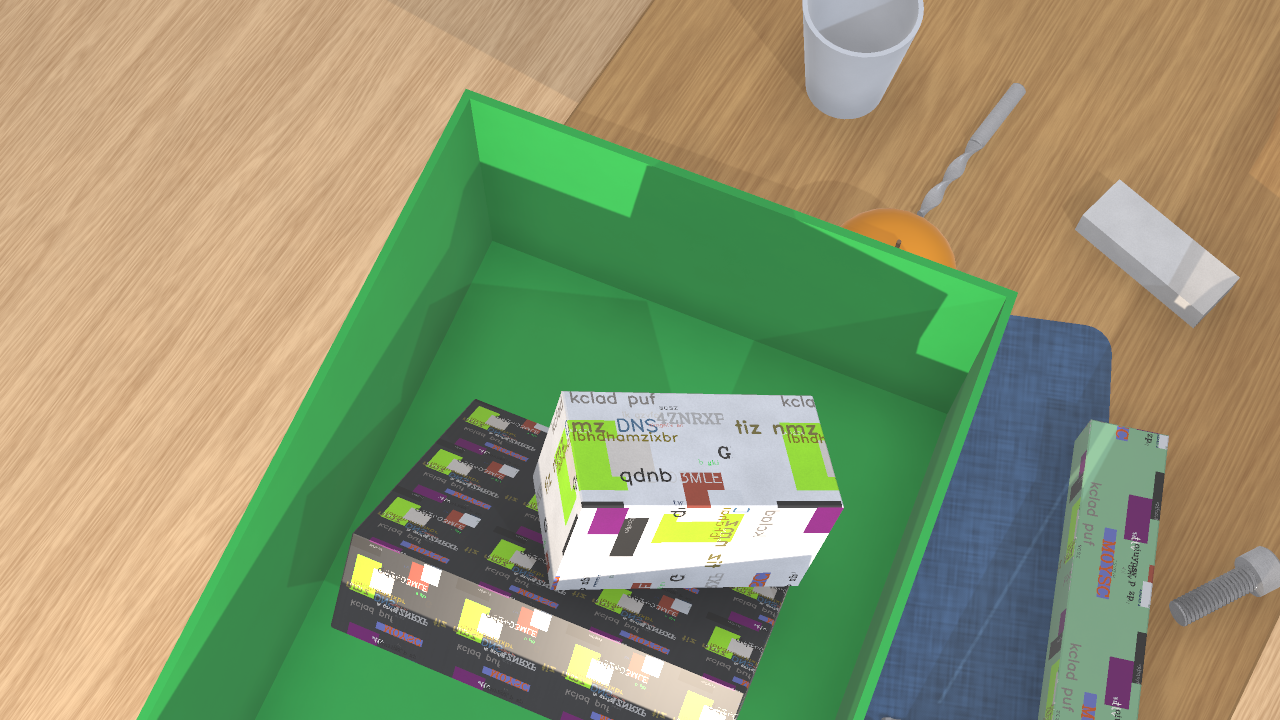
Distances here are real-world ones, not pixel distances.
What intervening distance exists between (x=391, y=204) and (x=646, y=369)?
103.5cm

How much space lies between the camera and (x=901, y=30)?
3.408 ft

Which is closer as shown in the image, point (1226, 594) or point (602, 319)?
point (1226, 594)

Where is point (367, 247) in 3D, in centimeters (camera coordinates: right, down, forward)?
(-31.2, -12.9, 196.4)

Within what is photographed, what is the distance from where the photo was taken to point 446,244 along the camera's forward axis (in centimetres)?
94.6

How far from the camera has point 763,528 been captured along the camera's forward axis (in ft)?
2.639

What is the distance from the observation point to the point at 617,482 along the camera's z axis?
778 mm

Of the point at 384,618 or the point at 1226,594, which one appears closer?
the point at 384,618

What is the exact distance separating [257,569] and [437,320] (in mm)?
207

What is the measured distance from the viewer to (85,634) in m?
1.793

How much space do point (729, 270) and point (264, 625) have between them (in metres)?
0.312

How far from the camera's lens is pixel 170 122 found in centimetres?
202.3

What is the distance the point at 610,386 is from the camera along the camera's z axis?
1.006 metres

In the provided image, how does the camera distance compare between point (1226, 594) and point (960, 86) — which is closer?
point (1226, 594)

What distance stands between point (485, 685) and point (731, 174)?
1.258 ft

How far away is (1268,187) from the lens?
3.489 ft

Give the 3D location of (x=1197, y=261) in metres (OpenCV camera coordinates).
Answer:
(0.332, -0.059, 1.022)
